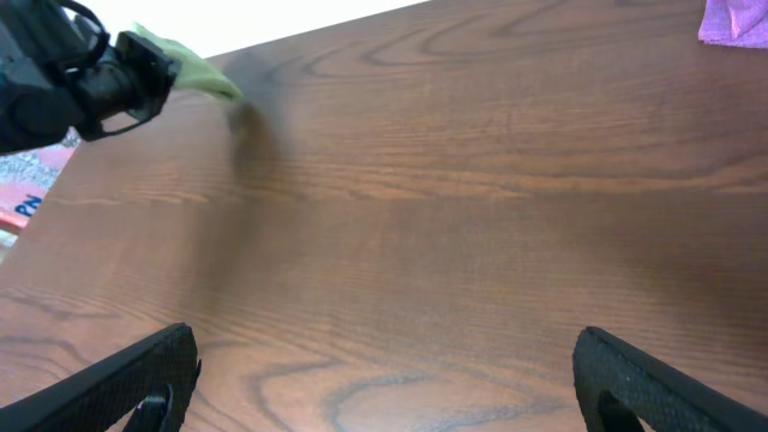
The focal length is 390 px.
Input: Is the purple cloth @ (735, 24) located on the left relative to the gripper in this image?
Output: Nope.
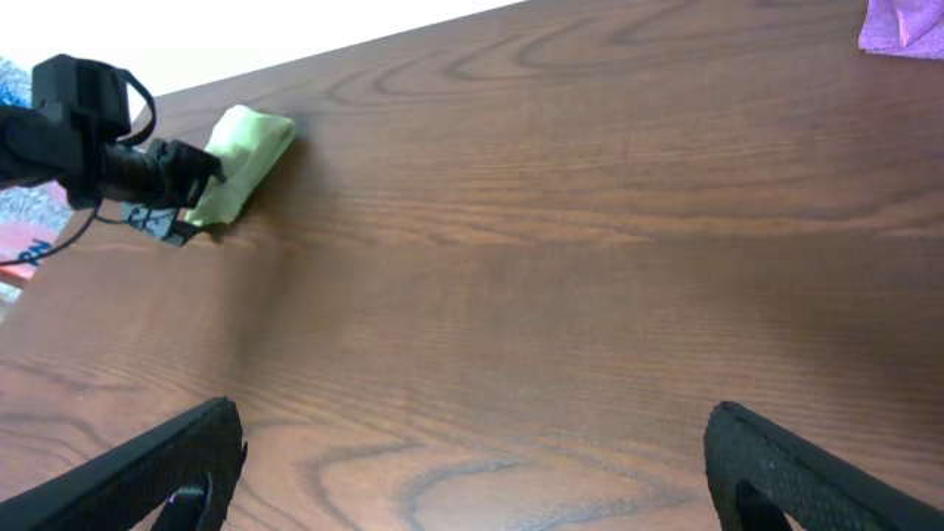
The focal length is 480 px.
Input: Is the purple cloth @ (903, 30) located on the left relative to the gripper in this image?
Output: Nope.
